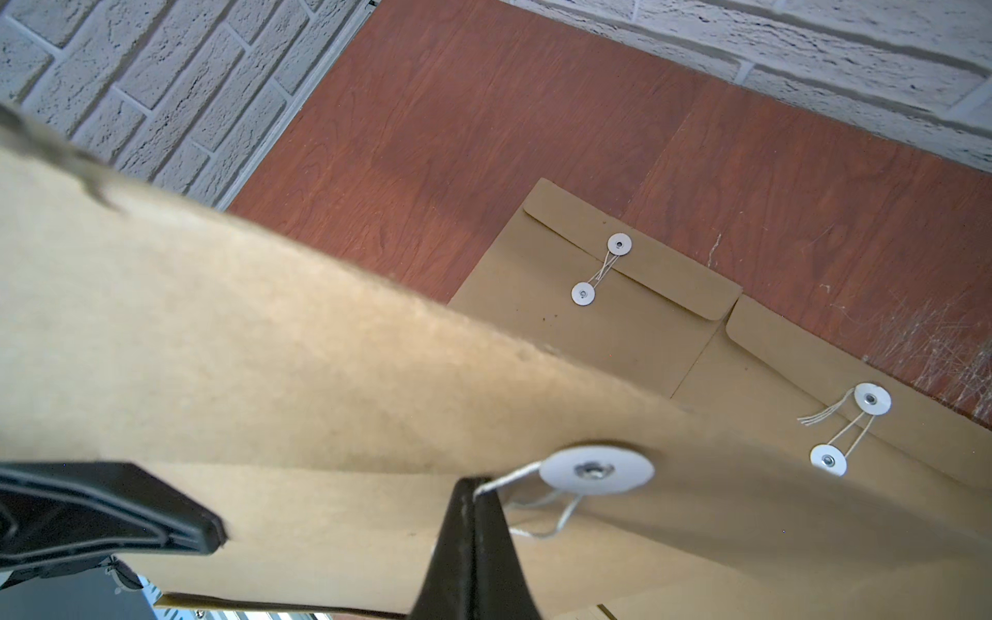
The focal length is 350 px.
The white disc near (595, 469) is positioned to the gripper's right.
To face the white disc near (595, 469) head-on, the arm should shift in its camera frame up.
